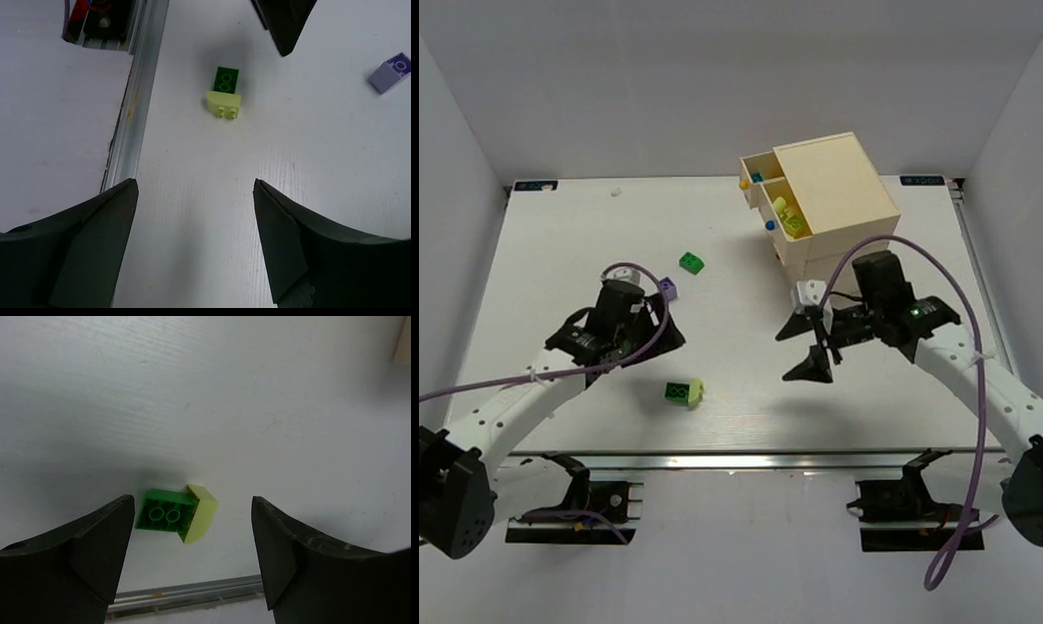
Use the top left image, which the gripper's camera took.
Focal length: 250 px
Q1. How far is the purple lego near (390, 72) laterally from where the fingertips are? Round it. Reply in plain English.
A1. About 25 centimetres right.

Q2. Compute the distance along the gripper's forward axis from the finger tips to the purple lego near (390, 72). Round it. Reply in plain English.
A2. Looks like 22 centimetres.

